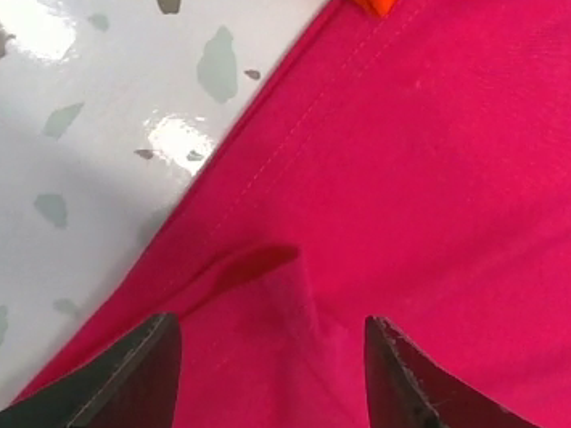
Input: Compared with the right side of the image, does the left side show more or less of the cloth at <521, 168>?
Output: less
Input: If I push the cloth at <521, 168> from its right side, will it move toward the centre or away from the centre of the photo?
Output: toward the centre
